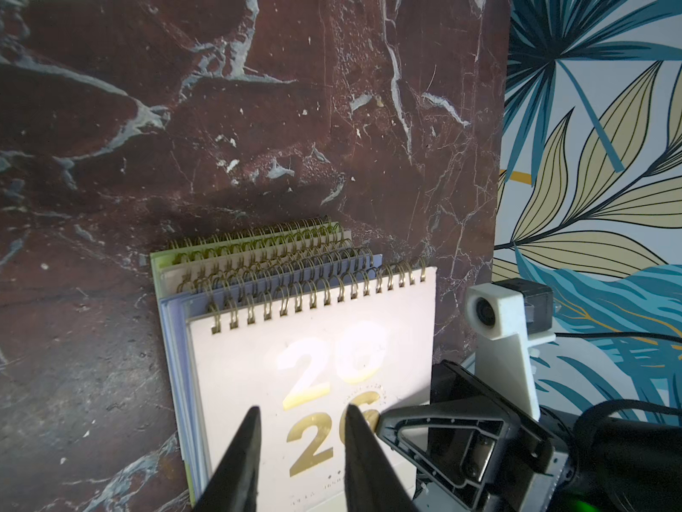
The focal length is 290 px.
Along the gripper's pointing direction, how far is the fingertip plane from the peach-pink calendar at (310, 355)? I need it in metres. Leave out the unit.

0.061

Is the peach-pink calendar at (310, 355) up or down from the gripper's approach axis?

down

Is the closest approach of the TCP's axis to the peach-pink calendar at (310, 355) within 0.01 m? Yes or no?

No.

